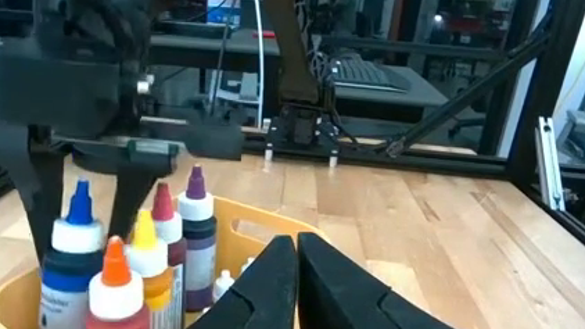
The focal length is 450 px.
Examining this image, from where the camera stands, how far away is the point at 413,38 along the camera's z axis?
10.601 feet

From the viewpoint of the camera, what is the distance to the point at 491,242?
55.2 centimetres

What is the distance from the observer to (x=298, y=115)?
29.29 inches

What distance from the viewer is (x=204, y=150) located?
0.251m

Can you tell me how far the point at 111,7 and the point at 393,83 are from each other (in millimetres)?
1086

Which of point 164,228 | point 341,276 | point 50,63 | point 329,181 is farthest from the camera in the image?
point 329,181

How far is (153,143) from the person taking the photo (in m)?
0.249

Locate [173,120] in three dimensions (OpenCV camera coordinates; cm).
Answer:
(-6.9, -2.6, 25.7)

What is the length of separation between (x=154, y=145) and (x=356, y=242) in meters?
0.316

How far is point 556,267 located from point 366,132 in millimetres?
430

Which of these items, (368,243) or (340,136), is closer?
(368,243)

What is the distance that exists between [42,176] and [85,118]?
0.062m

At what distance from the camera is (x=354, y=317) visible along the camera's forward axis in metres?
0.066

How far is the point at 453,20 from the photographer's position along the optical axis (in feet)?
10.501

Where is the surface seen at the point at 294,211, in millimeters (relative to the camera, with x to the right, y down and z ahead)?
(1, 60, 566)

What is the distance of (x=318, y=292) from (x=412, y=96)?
42.40 inches

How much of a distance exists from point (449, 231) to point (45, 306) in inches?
18.38

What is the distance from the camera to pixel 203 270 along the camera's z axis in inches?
13.24

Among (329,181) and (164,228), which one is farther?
(329,181)

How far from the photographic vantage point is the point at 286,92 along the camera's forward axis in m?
0.700

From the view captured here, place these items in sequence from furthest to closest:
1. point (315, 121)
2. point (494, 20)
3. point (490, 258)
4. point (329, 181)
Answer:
point (494, 20) → point (315, 121) → point (329, 181) → point (490, 258)

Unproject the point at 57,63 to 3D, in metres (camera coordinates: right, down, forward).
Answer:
(-0.107, -0.046, 0.197)

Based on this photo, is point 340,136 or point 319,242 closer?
point 319,242
